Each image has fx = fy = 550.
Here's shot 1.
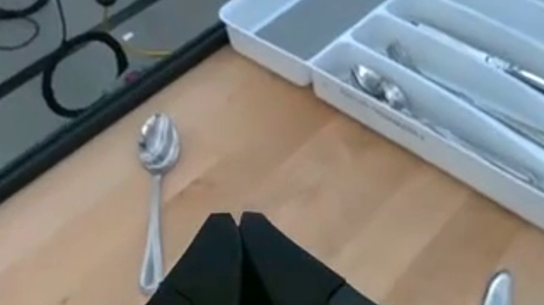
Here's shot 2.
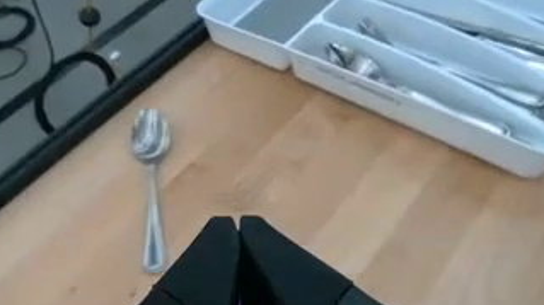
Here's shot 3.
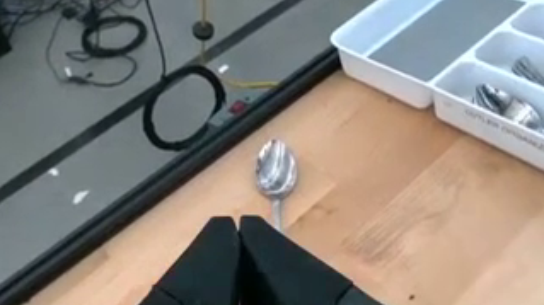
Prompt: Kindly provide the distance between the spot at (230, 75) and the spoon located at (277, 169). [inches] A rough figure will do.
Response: ~60 inches

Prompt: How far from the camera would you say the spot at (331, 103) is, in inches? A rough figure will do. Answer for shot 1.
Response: I'd say 22 inches.

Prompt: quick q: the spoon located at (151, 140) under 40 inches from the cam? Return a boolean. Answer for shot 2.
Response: true

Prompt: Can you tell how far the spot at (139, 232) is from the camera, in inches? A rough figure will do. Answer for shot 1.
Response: 18 inches.

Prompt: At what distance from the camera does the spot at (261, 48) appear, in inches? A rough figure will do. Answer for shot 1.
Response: 23 inches, roughly.

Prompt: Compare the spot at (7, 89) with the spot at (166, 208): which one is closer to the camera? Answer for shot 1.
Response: The spot at (166, 208) is nearer the lens.

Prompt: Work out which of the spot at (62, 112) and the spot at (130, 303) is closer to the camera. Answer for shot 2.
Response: That's the spot at (130, 303).

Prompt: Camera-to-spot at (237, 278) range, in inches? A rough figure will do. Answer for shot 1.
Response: 3 inches from the camera.

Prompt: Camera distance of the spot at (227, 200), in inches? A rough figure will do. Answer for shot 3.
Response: Roughly 21 inches from the viewpoint.

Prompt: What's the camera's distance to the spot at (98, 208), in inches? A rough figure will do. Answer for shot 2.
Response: The spot at (98, 208) sits about 20 inches away.

